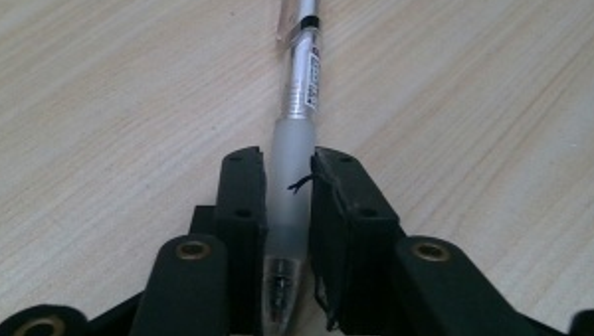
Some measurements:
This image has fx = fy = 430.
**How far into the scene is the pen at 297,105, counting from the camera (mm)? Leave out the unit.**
109

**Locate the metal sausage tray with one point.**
no metal sausage tray in this image

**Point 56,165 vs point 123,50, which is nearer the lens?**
point 56,165

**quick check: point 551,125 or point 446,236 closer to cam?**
point 446,236

